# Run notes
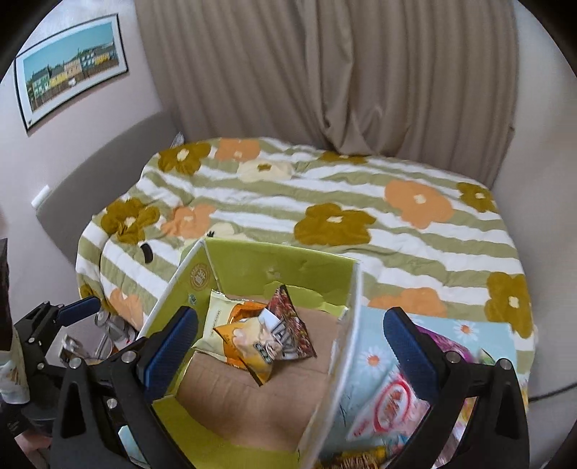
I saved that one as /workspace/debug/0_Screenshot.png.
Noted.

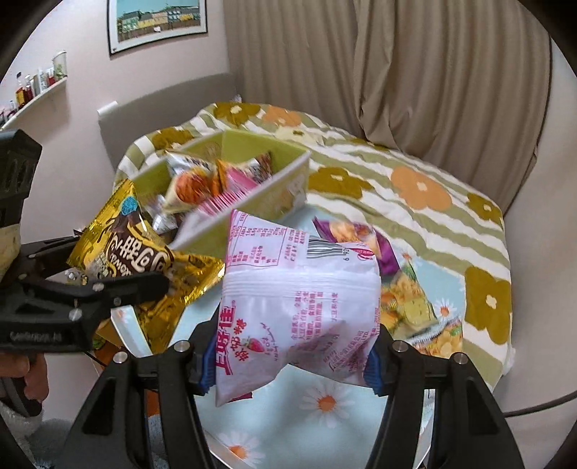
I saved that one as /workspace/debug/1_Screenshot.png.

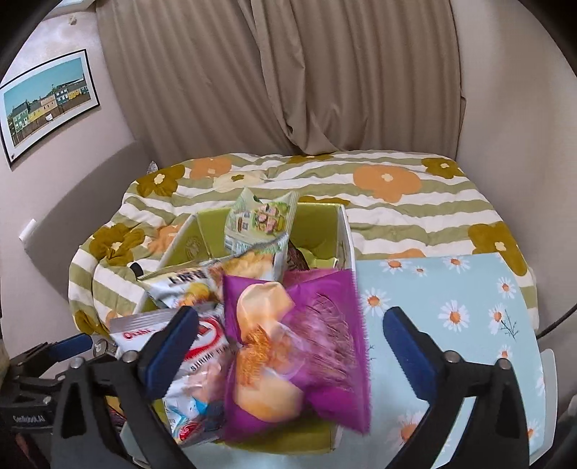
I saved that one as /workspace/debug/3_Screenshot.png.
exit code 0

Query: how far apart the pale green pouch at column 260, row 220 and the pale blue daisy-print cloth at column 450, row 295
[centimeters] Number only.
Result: 32.9
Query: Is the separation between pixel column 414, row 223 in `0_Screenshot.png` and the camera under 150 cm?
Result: yes
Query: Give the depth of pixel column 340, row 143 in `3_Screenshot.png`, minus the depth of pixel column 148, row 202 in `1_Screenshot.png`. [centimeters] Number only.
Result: 76.7
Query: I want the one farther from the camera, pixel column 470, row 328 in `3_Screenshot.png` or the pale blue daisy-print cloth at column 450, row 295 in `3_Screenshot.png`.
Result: pale blue daisy-print cloth at column 450, row 295 in `3_Screenshot.png`
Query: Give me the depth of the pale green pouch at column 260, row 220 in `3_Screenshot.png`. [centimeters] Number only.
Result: 26.3
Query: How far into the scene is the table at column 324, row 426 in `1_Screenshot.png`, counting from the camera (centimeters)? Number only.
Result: 19.7
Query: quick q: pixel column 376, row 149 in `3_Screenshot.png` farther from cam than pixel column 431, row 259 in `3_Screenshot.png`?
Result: yes
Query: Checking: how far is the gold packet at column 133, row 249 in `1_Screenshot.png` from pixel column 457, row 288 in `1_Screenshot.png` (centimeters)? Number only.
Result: 46.3
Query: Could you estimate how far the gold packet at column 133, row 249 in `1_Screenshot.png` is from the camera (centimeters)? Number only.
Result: 11.6
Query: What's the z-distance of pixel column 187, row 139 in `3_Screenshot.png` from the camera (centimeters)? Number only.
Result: 123.6
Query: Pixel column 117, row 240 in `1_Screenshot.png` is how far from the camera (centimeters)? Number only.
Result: 11.7
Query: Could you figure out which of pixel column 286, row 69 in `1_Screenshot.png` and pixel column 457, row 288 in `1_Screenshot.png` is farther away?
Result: pixel column 286, row 69 in `1_Screenshot.png`
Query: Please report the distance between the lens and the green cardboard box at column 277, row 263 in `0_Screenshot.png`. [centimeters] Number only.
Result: 32.9
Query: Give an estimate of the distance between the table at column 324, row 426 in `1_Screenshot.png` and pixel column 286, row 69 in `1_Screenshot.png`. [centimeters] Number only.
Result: 172.3
